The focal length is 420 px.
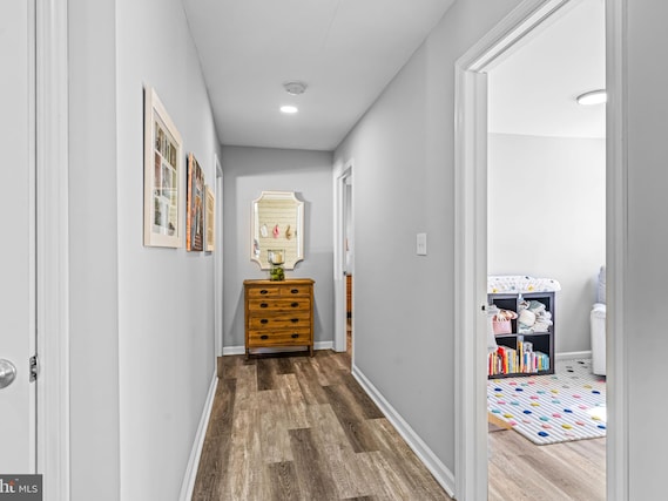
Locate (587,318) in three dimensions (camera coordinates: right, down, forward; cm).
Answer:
(277, 74, 457)

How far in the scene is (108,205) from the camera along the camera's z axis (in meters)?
1.02

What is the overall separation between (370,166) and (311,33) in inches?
53.1

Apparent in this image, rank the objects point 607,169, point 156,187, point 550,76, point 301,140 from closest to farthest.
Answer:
point 607,169
point 156,187
point 550,76
point 301,140

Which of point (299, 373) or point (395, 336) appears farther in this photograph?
point (299, 373)

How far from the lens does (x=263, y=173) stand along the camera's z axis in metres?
4.89

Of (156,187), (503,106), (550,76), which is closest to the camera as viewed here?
(156,187)

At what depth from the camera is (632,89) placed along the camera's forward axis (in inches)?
43.8

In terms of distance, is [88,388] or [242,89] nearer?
[88,388]

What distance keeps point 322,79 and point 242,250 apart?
2463 millimetres

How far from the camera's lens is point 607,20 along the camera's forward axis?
3.89 ft

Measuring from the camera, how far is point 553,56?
261 centimetres

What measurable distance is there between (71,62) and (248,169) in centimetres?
390

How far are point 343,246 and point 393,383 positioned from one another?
7.07 feet

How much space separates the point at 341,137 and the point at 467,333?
2.98 m

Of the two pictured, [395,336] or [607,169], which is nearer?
[607,169]

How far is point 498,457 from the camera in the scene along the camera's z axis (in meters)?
2.40

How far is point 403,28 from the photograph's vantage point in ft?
7.45

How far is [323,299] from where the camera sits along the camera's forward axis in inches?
199

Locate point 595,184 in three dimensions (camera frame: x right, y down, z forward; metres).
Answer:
(2.89, -0.72, 4.61)

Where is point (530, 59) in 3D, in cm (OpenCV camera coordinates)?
(125, -122, 266)

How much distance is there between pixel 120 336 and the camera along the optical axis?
3.41 ft

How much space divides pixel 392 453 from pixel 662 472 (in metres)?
1.60
